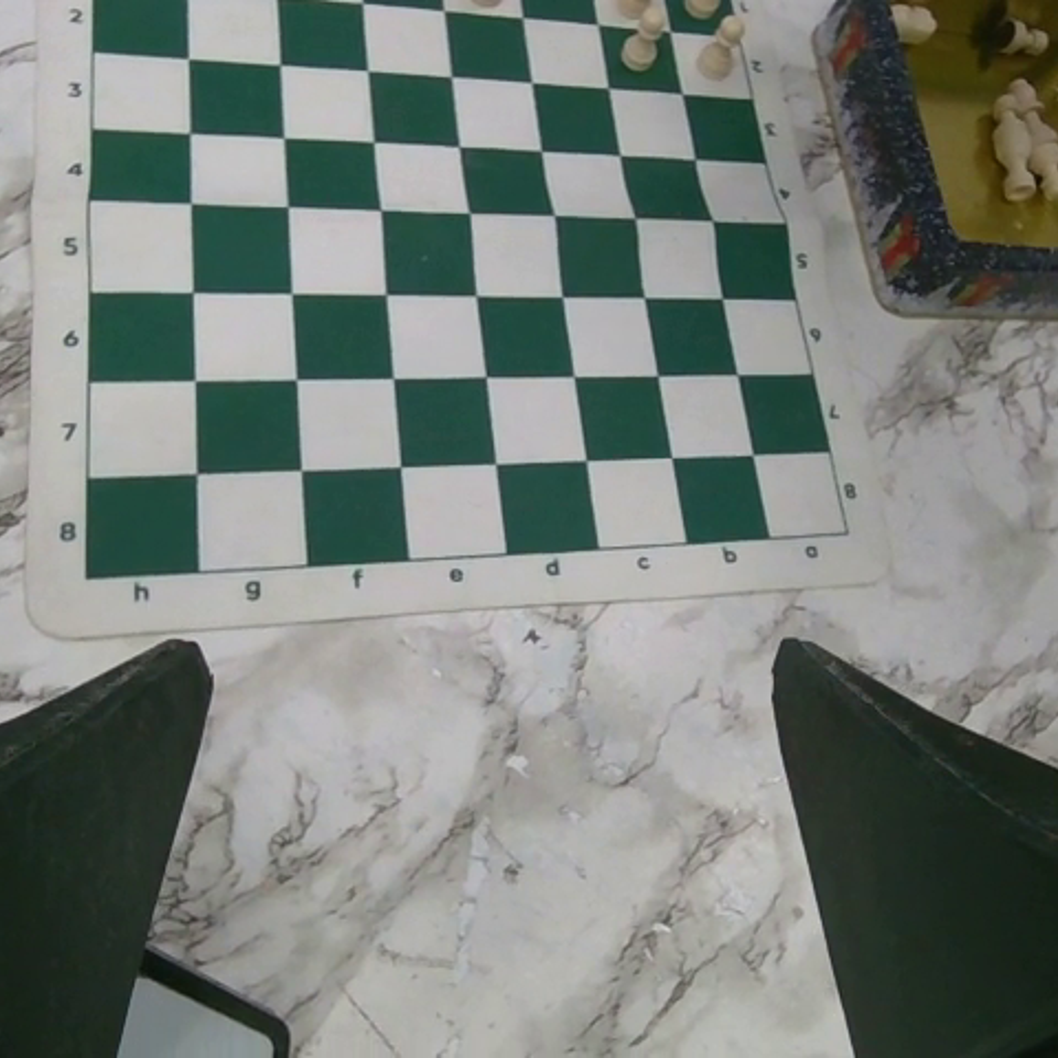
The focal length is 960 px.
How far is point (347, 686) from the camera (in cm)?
33.7
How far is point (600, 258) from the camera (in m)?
0.413
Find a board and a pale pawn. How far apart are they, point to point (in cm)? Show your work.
Board: at (437, 347), depth ≈ 38.2 cm
Pale pawn: at (715, 56), depth ≈ 45.8 cm
Difference across the image ≈ 20.1 cm
Depth difference = 45.8 − 38.2 = 7.6 cm
Straight-line distance = √(difference across the image² + depth difference²) = √(20.1² + 7.6²) = 21.5 cm
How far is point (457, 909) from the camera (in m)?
0.325
